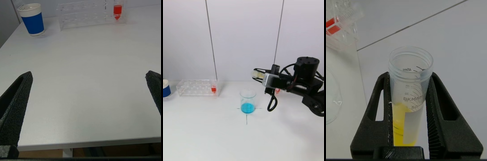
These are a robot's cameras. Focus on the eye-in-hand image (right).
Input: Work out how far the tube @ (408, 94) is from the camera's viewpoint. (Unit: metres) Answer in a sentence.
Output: From where the picture was taken, the tube @ (408, 94) is about 0.113 meters away.
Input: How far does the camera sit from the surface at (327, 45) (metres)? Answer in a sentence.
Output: Relative to the camera, the surface at (327, 45) sits at a depth of 0.354 meters.
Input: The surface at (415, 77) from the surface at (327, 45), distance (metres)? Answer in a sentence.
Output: From the surface at (415, 77) to the surface at (327, 45) it is 0.334 meters.
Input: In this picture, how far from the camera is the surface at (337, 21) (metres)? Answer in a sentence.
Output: The camera sees the surface at (337, 21) at a depth of 0.311 meters.
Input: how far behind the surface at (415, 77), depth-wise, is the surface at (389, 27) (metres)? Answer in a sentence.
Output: The surface at (389, 27) is more remote from the camera than the surface at (415, 77) by 0.364 meters.
